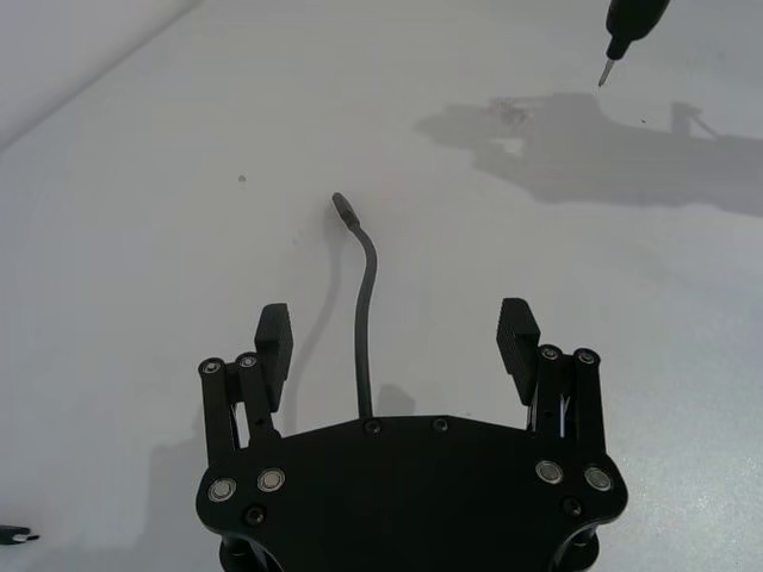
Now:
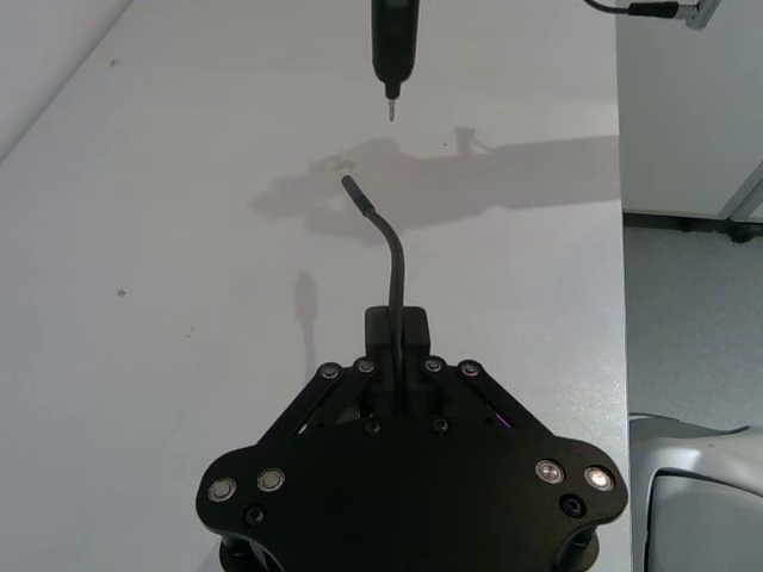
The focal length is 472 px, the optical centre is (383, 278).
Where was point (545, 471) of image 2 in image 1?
on the gripper
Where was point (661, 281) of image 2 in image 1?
out of view
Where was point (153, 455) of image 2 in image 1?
hidden
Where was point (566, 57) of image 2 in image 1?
out of view
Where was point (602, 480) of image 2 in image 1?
on the gripper
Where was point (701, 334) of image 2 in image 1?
out of view
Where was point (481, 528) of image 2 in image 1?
on the gripper
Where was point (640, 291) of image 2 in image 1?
out of view
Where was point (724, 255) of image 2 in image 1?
out of view
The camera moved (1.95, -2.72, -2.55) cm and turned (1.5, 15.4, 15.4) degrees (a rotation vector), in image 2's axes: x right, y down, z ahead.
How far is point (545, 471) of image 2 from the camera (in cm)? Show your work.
In image 1: it moves with the camera, so can't triangulate
Depth by eye ≈ 10.4 cm
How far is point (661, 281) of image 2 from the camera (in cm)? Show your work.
In image 1: out of view, so can't triangulate
Depth by eye ≈ 127.9 cm
